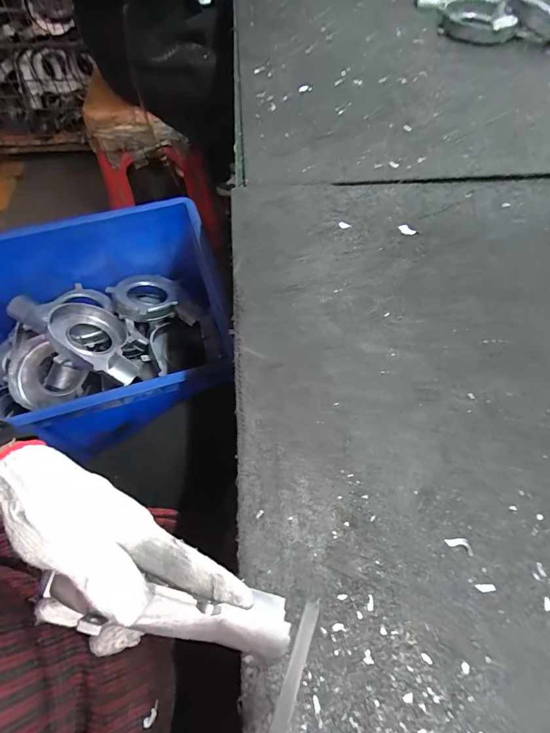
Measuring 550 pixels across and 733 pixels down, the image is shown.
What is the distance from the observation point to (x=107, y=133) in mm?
1015

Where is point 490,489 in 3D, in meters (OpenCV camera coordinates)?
(0.192, 0.109, 0.342)

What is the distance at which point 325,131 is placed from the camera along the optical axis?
61.4 centimetres

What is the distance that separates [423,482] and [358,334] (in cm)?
16.1

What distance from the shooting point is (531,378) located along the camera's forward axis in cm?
39.9

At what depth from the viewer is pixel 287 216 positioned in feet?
1.623

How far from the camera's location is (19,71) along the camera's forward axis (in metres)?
1.275

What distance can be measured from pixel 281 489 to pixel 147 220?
635 mm

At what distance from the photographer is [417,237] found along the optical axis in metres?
0.494

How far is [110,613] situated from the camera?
224 mm

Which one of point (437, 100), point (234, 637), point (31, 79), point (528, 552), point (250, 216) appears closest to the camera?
point (234, 637)

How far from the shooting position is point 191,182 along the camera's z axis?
4.270 ft

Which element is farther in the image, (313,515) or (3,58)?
(3,58)

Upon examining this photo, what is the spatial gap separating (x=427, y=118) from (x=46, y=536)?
0.767 m

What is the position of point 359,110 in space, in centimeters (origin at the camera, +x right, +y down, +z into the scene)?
(14.0, -42.6, 64.1)

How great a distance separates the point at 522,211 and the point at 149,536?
0.586 meters

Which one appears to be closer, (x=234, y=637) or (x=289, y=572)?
(x=234, y=637)

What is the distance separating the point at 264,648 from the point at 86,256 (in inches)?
30.68

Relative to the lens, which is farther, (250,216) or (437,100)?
(437,100)

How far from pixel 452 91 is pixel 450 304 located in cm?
48.8

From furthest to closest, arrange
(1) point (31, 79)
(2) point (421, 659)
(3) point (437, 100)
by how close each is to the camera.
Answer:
(1) point (31, 79)
(3) point (437, 100)
(2) point (421, 659)

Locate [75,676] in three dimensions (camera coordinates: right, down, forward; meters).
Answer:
(-0.175, 0.272, 0.337)

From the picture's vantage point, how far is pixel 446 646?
28.6 centimetres
